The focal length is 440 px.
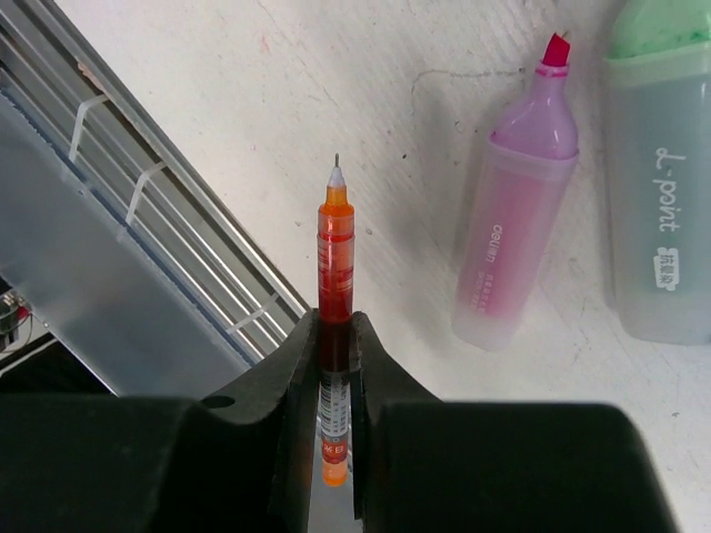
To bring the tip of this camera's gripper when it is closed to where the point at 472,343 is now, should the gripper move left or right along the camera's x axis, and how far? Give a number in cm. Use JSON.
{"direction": "right", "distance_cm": 5.0}

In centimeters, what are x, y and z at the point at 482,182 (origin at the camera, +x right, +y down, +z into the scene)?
(3.7, -2.6, 12.6)

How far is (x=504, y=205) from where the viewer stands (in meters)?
0.121

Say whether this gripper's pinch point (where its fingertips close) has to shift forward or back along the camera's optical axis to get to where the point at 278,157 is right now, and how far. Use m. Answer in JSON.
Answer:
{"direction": "forward", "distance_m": 0.027}

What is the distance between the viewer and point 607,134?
0.103 meters

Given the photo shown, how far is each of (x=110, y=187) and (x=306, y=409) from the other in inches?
9.41

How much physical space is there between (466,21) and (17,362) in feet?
3.964

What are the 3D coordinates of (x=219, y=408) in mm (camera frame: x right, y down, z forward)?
(-22, 22, 71)

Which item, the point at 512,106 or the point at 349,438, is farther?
the point at 349,438

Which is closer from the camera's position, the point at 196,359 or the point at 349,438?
the point at 349,438

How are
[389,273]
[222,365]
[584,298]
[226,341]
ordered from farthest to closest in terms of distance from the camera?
[222,365], [226,341], [389,273], [584,298]

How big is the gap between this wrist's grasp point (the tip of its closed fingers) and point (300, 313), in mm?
107

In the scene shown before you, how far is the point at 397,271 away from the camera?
0.588 ft

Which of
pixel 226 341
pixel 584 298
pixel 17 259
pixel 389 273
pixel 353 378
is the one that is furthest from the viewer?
pixel 17 259

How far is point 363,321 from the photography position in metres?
0.132

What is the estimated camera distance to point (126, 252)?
319mm

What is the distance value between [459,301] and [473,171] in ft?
0.155

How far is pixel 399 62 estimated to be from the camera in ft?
0.415

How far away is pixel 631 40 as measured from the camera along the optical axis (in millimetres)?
87

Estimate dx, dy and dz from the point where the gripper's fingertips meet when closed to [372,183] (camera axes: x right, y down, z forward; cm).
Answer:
(1.2, -4.9, 0.9)

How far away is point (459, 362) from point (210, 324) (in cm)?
19.3

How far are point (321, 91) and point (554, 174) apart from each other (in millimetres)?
81

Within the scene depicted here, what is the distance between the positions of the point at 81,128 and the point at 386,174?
0.204 metres

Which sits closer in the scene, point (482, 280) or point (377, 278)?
point (482, 280)

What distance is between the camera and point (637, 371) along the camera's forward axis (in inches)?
5.76

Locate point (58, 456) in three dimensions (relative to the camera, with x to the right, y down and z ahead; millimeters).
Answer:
(-22, 14, 32)

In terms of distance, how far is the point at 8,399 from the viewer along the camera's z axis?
35 millimetres
